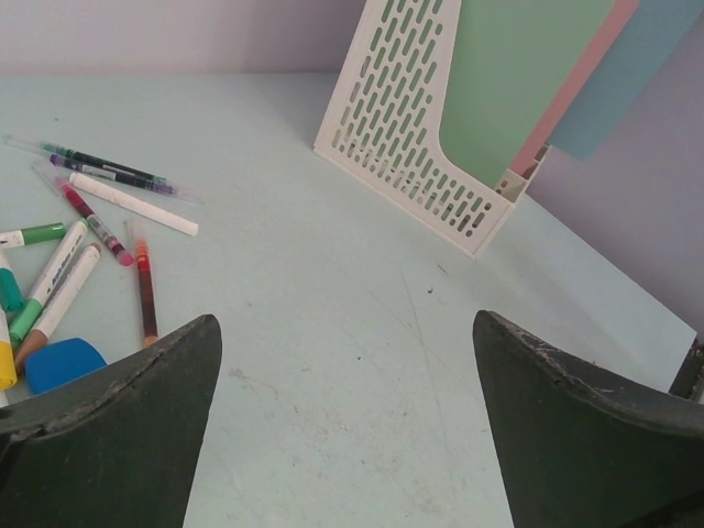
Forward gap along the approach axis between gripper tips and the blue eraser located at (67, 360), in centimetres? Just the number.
6.4
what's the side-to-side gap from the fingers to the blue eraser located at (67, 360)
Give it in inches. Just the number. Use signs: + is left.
7.0
